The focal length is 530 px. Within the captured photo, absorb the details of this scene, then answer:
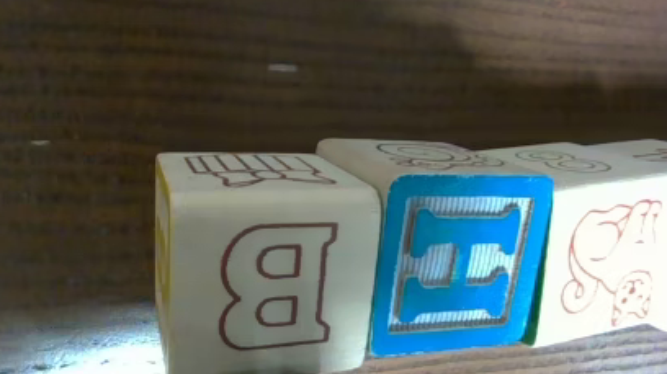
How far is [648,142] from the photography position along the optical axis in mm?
129

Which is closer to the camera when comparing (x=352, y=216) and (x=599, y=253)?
(x=352, y=216)

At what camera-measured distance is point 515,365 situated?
0.143m

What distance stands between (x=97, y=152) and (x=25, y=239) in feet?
0.066

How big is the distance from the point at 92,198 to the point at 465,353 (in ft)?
0.314

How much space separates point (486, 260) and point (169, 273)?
49 millimetres

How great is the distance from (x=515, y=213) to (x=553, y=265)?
13 millimetres

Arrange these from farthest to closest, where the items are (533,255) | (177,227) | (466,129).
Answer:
(466,129) → (533,255) → (177,227)

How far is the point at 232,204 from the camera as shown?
69 mm

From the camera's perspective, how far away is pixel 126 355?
100mm

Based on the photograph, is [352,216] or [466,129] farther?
[466,129]

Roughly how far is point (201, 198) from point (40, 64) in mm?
40

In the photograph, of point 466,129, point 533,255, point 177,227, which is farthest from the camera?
point 466,129

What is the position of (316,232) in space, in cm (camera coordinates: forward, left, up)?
(7.3, 0.3, -0.6)

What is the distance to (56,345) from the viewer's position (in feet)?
0.309

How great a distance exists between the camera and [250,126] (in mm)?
98

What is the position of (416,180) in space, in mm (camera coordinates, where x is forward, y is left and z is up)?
(78, -11, 1)

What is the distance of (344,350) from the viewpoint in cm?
8.1

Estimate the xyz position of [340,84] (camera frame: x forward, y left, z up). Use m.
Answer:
(0.104, -0.001, 0.020)

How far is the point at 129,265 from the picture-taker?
9.6 centimetres

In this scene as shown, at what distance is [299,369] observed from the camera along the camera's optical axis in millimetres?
80

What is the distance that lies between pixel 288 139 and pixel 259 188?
31 mm

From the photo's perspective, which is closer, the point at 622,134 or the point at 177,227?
the point at 177,227
